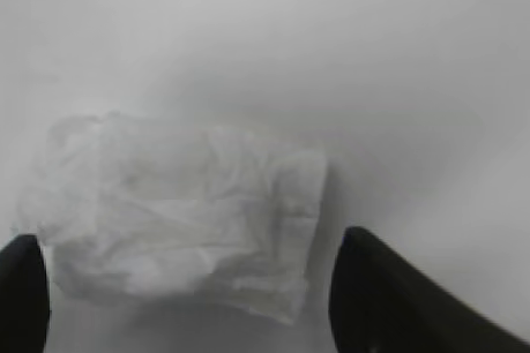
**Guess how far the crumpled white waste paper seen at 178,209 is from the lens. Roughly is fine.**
roughly 131 mm

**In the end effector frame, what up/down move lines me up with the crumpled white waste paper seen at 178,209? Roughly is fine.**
up 9 mm

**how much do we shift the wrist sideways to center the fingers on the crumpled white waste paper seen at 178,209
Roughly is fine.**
left 3 mm

